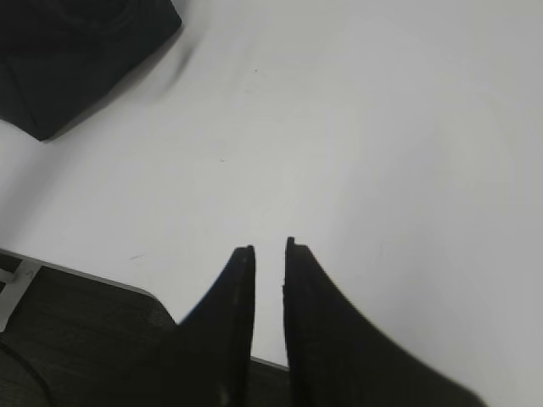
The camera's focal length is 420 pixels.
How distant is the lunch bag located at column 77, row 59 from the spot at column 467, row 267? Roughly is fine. ~16 inches.
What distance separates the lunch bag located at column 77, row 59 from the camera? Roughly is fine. ~16 inches.
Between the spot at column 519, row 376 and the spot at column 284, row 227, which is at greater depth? The spot at column 284, row 227.
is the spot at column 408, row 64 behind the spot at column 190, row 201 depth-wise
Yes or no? Yes.
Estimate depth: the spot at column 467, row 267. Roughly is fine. ~13 inches.
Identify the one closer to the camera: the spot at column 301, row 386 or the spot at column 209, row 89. The spot at column 301, row 386.
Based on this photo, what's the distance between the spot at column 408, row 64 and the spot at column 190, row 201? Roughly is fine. ~11 inches.
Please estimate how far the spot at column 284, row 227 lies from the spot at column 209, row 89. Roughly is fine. ~8 inches.
